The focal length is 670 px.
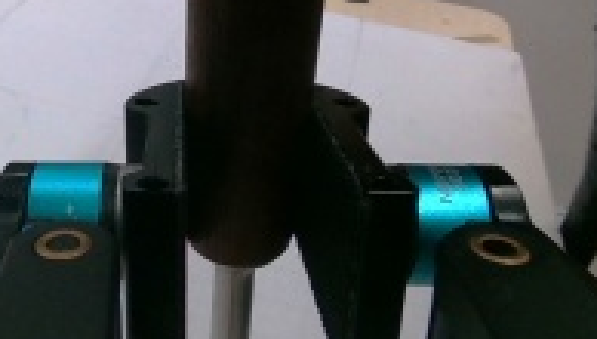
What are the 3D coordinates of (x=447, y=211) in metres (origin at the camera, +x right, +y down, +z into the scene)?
(0.017, 0.005, 0.086)

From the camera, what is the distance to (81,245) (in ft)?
0.23

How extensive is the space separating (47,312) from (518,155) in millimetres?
412

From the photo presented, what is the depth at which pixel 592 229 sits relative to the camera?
382 millimetres

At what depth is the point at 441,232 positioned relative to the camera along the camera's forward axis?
0.282ft

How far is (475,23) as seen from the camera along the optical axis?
60.6cm

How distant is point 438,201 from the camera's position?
87mm

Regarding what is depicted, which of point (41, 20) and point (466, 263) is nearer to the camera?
point (466, 263)

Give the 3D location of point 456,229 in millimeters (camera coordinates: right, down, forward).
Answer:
(17, 7, 81)

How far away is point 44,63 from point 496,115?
11.93 inches

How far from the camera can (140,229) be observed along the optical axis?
0.258ft

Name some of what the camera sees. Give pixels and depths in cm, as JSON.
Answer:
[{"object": "handle", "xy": [260, 1], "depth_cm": 8.1}]

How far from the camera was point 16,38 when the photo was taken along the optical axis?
43.7cm

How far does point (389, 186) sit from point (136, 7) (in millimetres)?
455

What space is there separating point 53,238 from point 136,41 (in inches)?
16.18

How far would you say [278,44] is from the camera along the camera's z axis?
0.09m

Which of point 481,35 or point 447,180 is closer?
point 447,180

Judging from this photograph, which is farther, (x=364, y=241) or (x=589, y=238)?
(x=589, y=238)
